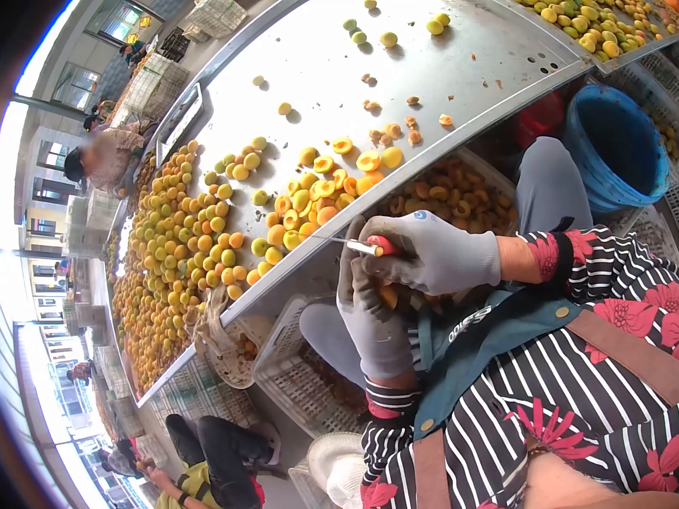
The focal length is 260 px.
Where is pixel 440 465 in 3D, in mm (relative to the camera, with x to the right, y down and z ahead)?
(78, 182, 157)

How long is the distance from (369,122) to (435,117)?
0.14 metres

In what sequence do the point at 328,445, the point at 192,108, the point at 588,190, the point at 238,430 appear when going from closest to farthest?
the point at 588,190 → the point at 328,445 → the point at 238,430 → the point at 192,108

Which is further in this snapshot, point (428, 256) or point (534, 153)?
point (534, 153)

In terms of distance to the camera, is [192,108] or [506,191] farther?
[192,108]

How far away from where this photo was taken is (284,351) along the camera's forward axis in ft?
2.83

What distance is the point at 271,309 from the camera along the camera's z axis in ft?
3.70

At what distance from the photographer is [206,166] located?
76.8 cm

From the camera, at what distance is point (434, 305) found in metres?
0.54

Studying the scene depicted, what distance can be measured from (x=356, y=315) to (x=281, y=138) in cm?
52.5

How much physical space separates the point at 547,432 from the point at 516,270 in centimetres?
16.4

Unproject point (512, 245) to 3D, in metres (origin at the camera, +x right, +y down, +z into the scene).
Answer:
(0.175, -0.010, 0.225)

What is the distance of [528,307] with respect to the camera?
0.23 m

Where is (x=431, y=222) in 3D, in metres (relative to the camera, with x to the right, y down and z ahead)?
(0.083, -0.030, 0.229)

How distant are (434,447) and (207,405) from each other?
44.34 inches

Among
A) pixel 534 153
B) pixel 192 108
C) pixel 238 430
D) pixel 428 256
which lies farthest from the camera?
pixel 192 108

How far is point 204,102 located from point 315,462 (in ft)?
4.50

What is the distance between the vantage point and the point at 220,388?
107.0cm

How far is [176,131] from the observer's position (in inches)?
37.67

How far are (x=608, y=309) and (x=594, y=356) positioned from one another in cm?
5.6

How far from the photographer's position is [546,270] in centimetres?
20.7

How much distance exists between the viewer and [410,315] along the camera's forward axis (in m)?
0.50

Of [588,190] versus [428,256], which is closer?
[428,256]
